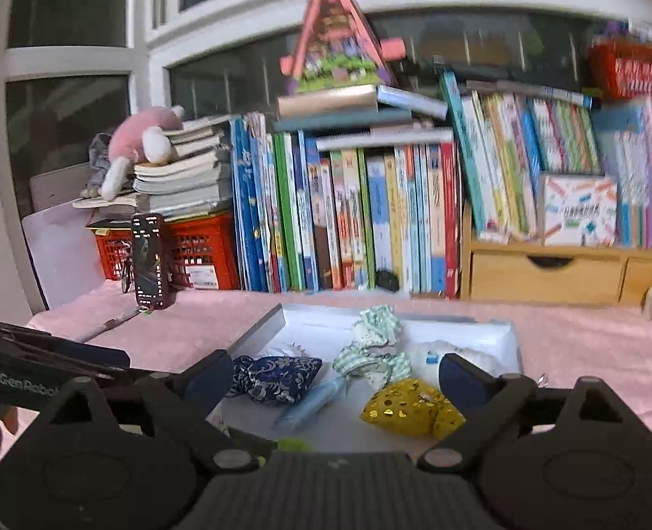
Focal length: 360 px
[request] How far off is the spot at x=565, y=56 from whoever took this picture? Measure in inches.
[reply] 21.1
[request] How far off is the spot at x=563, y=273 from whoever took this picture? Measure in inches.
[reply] 16.6
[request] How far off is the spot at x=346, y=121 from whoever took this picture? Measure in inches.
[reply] 19.6
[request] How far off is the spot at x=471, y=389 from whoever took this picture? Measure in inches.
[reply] 3.9
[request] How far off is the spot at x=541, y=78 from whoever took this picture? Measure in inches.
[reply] 16.7
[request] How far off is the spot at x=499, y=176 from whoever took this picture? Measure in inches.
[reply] 19.0
